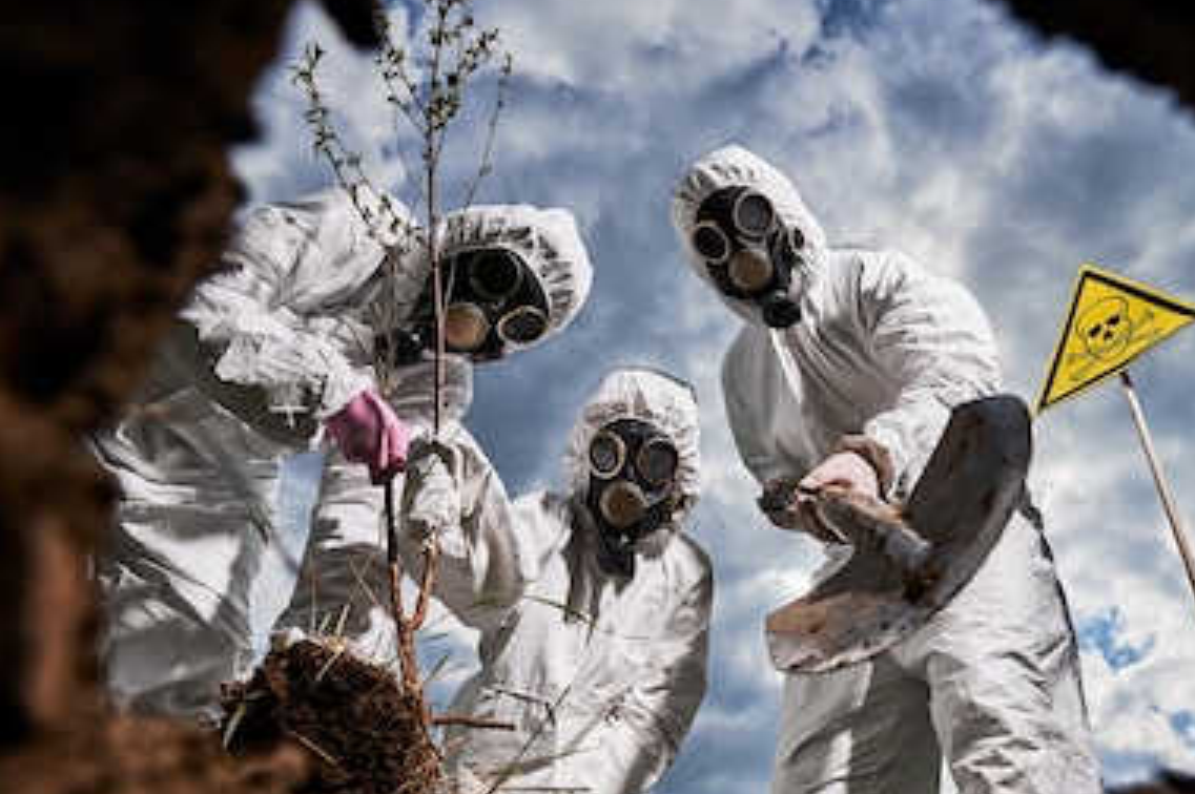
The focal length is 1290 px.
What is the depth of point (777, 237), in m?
2.085
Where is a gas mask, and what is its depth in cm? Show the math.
Location: (629, 486)
Edge pixels: (616, 575), (638, 420)
Apparent size = √((638 − 616)² + (575 − 420)²) = 157 px
Real size ≈ 28.3 cm
Distance from the camera = focal length × real size ÷ apparent size = 1290 × 28.3 ÷ 157 = 232.5 cm
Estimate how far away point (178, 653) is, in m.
1.704
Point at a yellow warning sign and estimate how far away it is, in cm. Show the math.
Location: (1111, 329)
Edge pixels: (1038, 398), (1165, 294)
Apparent size = √((1165 − 1038)² + (398 − 294)²) = 164 px
Real size ≈ 26.0 cm
Distance from the camera = focal length × real size ÷ apparent size = 1290 × 26.0 ÷ 164 = 204.5 cm
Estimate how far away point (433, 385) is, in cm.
206.9
